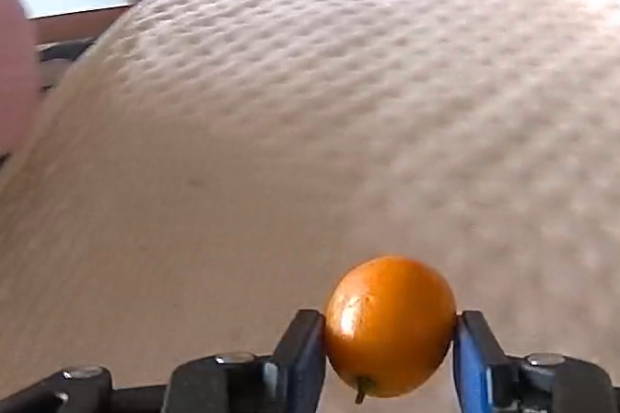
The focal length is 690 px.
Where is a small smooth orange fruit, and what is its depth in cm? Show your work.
Location: (389, 339)
Edge pixels: (382, 257), (398, 397)
Size in pixels = √((398 - 382)² + (397 - 257)²) = 141 px
Actual size ≈ 3.1 cm
Depth = focal length · actual size / size in pixels = 690 · 3.1 / 141 = 15.2 cm
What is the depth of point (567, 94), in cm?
34.1
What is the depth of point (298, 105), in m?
0.35
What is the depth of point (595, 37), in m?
0.39
